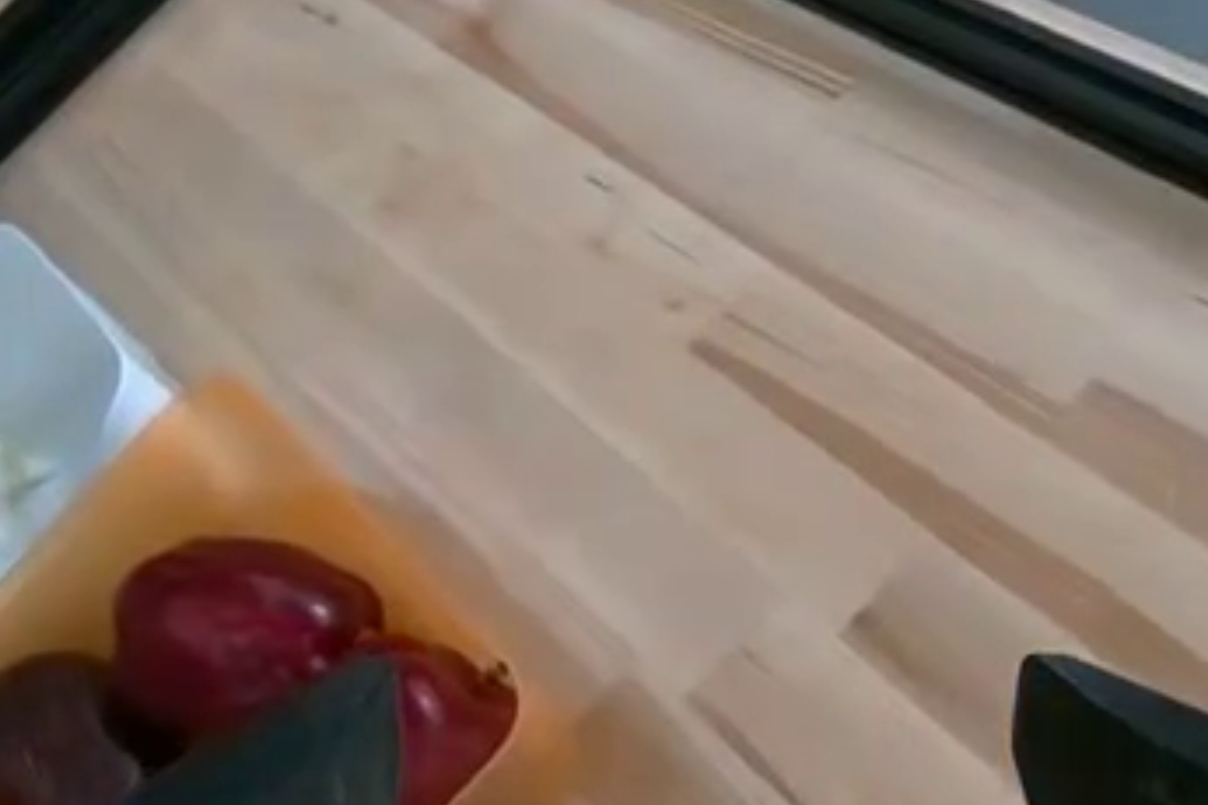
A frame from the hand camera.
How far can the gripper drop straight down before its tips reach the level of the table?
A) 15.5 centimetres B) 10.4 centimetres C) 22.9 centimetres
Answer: C
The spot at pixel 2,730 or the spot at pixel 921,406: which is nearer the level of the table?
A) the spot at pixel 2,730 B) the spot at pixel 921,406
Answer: B
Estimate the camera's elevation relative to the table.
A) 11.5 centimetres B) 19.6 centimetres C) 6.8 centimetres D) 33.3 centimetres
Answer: D
